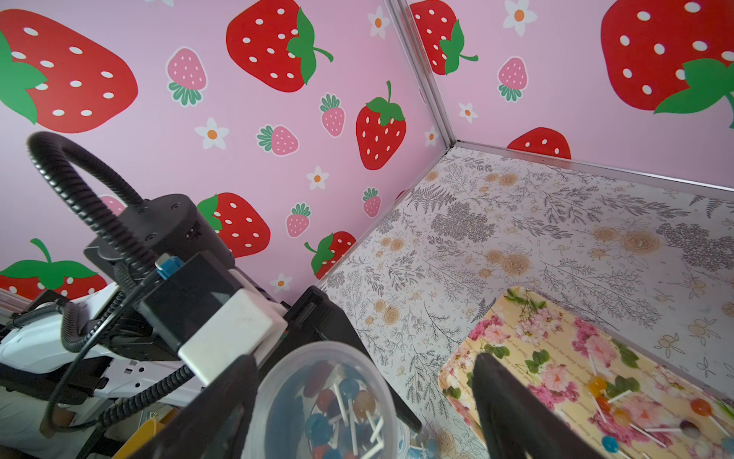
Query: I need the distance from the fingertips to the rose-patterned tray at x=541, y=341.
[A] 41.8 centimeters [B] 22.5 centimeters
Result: [A]
